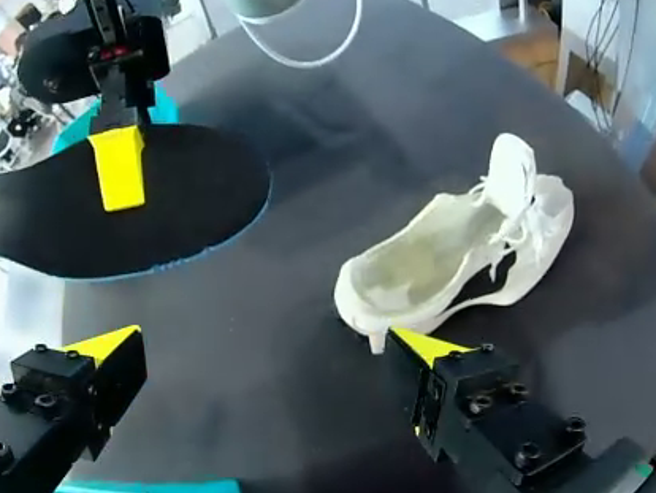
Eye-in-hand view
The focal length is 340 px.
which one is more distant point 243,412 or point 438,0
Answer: Point 438,0.
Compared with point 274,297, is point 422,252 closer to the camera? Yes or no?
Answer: Yes.
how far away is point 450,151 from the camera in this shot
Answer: Roughly 17.0 in.
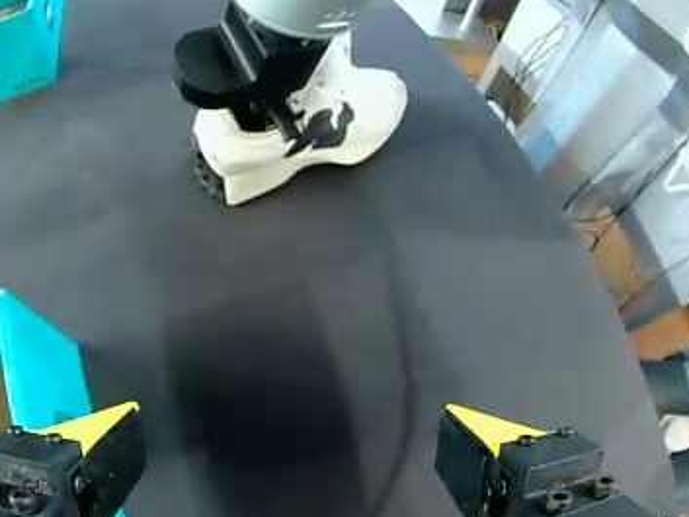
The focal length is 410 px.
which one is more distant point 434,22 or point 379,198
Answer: Point 434,22.
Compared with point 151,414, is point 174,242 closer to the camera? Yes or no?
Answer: No.
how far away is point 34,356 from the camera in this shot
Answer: Roughly 9.1 in.
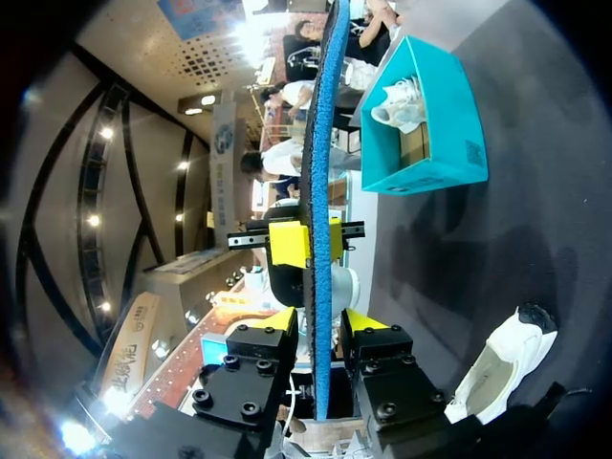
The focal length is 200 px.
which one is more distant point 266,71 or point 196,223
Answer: Point 196,223.
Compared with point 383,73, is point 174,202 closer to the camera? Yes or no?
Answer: No.
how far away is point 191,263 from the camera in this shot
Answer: Roughly 222.6 in.
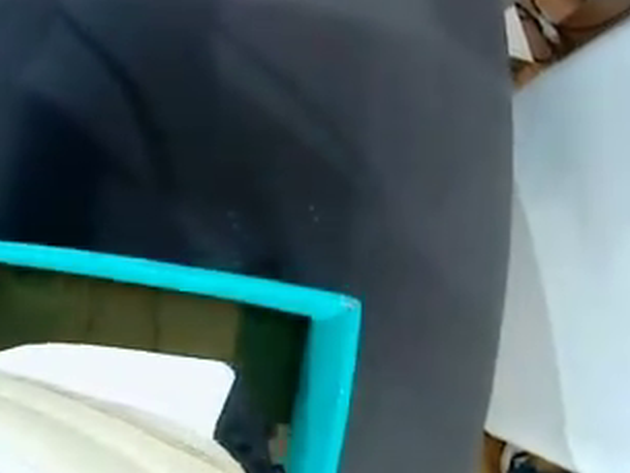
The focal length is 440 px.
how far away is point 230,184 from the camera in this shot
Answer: Roughly 17.3 in.
